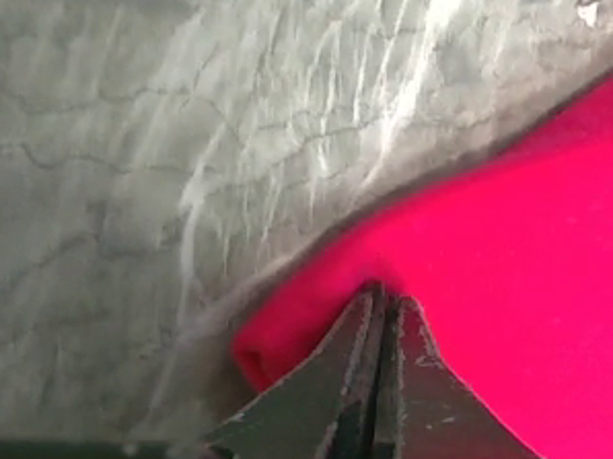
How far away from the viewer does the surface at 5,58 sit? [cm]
10.6 cm
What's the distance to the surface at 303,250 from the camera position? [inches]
5.7 in
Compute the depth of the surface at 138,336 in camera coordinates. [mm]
129 mm
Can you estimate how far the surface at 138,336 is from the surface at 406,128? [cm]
6.3 cm
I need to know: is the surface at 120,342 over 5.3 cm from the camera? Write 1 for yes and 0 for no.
1
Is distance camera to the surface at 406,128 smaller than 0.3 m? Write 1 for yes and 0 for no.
1
